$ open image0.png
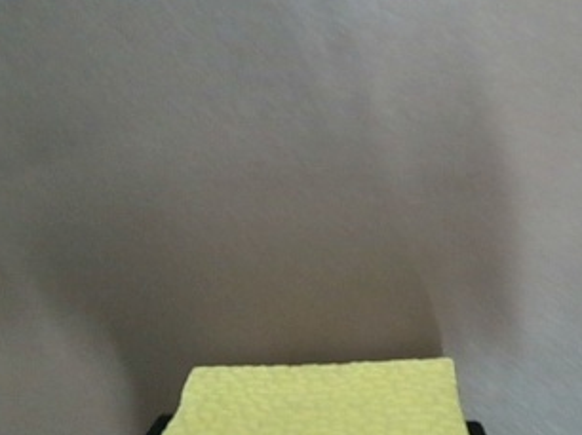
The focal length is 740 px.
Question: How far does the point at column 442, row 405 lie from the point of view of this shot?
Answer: 13.6 cm

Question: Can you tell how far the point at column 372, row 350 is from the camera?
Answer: 17.4 cm

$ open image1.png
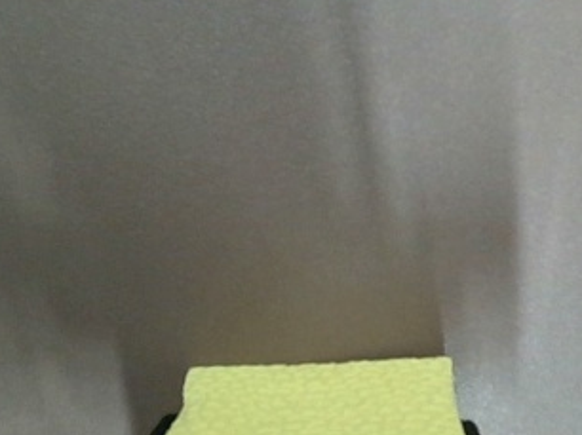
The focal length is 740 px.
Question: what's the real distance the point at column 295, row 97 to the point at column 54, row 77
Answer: 5.1 cm

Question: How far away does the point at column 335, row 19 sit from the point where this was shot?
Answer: 15.5 cm

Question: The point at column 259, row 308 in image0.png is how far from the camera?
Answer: 17.6 cm

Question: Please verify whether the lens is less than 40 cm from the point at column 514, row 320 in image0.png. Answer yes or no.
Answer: yes

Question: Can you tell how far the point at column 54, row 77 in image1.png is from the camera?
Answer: 15.9 cm

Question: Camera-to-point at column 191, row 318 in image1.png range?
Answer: 16.9 cm

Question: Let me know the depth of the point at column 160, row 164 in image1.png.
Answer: 16.2 cm

